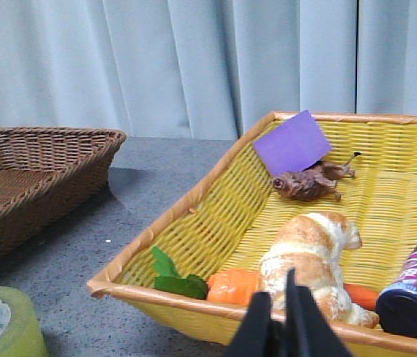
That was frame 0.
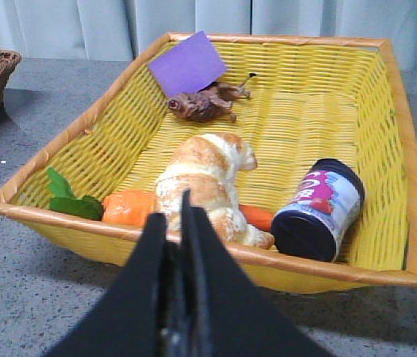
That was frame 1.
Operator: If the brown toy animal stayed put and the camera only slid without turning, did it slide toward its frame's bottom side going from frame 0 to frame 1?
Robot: yes
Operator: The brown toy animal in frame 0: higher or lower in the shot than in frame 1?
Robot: lower
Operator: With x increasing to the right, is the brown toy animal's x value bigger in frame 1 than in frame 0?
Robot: no
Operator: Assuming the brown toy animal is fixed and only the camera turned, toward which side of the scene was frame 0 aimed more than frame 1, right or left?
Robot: left
